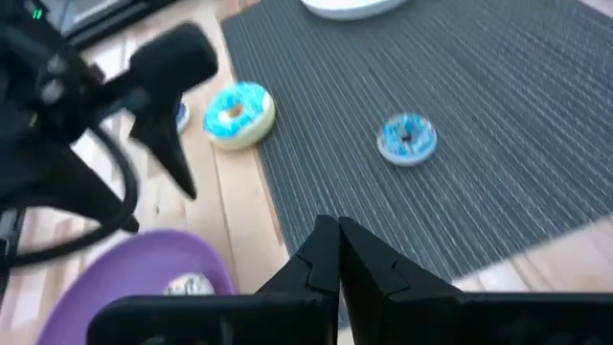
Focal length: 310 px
the blue-iced donut at pixel (407, 133) measured width = 48mm
camera range to the blue-iced donut at pixel (407, 133) = 270mm
